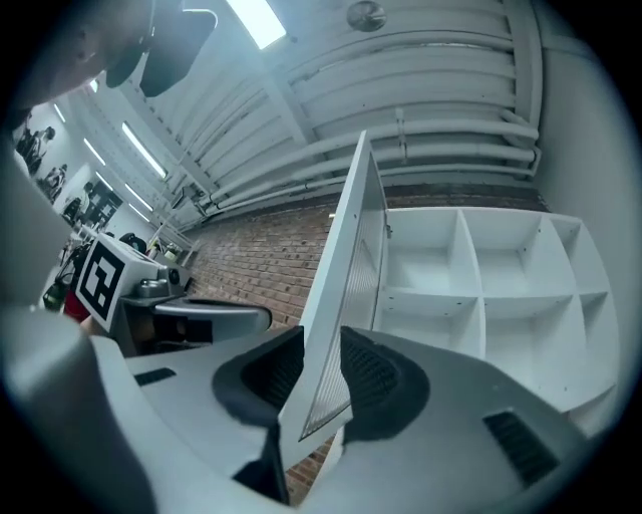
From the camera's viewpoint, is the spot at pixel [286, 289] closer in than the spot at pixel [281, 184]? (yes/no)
yes

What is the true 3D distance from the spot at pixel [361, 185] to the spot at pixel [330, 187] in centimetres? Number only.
118

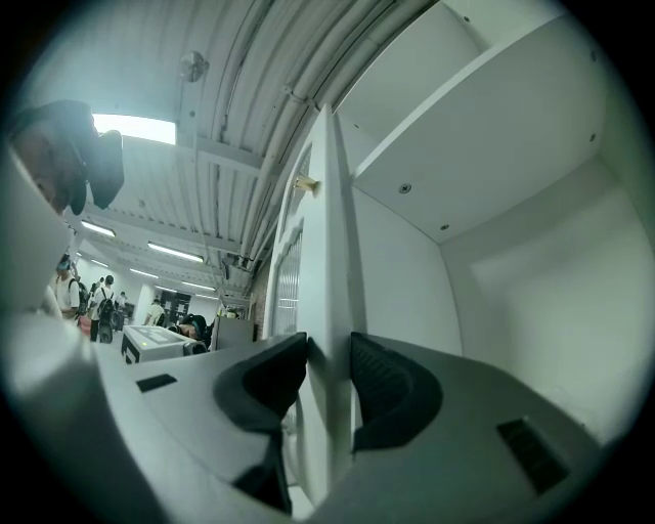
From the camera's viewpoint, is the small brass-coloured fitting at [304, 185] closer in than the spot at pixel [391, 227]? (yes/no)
yes

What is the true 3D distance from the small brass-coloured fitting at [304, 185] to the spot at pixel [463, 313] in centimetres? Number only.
31

